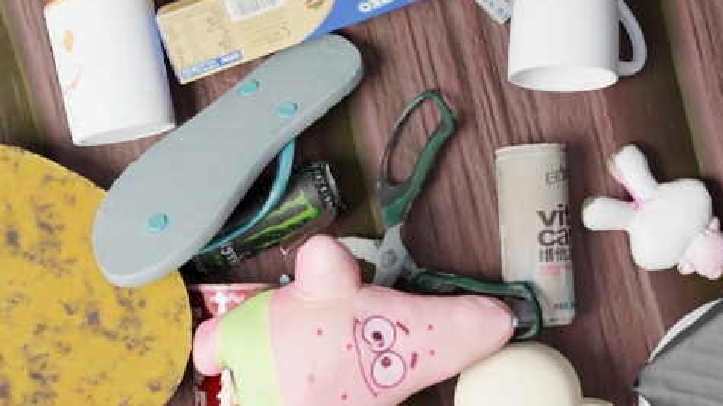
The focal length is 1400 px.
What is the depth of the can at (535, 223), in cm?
106.0
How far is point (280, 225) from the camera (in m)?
1.050
